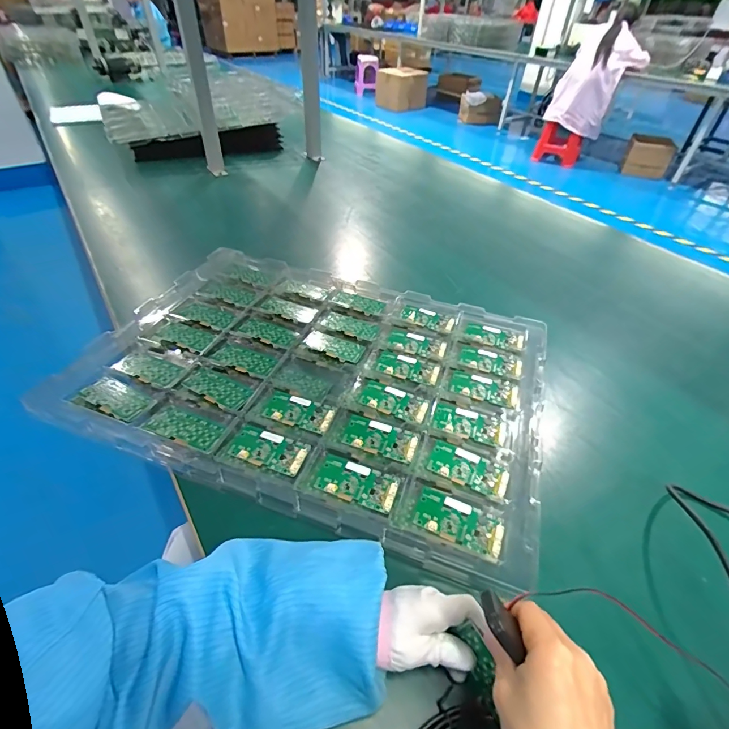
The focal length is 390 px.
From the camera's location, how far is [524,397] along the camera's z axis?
570 millimetres

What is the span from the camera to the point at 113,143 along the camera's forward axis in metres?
1.223

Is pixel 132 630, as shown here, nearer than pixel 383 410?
Yes

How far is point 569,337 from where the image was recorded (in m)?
0.702

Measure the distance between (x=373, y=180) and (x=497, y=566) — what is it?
1.147 metres

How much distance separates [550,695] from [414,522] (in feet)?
0.687

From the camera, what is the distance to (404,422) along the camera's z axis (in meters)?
0.529

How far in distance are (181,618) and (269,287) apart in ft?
1.808

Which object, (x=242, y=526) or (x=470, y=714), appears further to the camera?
(x=242, y=526)

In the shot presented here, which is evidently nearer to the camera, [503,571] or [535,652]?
[535,652]

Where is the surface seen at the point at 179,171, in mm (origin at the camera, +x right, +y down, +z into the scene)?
(-604, -631, 1282)

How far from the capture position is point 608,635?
382 mm

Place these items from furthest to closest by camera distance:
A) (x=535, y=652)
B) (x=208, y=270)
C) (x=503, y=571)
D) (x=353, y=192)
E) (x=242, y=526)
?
1. (x=353, y=192)
2. (x=208, y=270)
3. (x=242, y=526)
4. (x=503, y=571)
5. (x=535, y=652)

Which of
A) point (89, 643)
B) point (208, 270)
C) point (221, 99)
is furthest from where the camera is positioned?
point (221, 99)

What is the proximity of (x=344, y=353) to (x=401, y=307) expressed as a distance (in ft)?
0.544

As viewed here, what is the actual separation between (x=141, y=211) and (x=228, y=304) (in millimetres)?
756

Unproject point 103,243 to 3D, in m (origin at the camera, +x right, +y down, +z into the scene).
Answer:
(-0.605, -0.280, 0.910)

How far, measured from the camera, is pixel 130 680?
30.9cm

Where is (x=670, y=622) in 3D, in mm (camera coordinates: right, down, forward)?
(303, 256, 389)

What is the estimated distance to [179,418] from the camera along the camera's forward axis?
0.514 m

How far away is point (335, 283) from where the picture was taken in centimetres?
76.4

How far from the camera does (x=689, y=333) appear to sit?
73.7 cm

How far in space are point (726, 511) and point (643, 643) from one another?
8.63 inches
